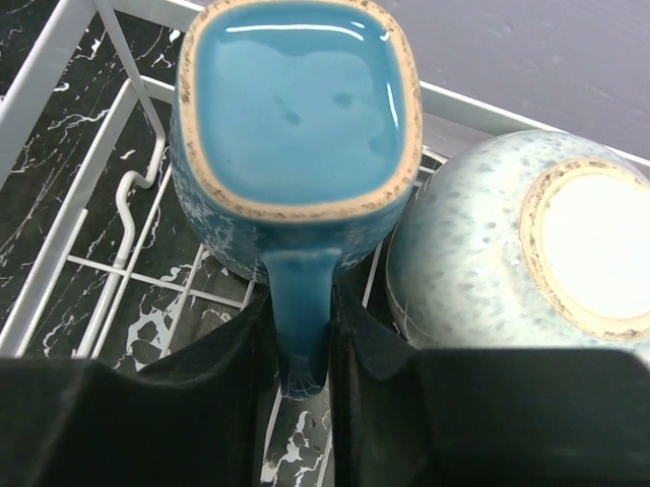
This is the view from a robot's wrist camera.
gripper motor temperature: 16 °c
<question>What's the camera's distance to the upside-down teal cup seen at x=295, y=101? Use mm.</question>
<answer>88</answer>
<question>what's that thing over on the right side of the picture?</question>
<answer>an upside-down pale speckled cup or bowl</answer>
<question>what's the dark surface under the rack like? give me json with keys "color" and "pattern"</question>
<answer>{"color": "black", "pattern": "white marble-like veins"}</answer>
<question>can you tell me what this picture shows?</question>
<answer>a dark gripper is at the handle of an upside-down blue mug on a white wire rack, with a pale speckled cup or bowl upside down next to it.</answer>
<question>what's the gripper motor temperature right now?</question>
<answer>the gripper motor is at 16 °c.</answer>
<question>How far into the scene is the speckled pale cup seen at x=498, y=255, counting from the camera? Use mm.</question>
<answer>111</answer>
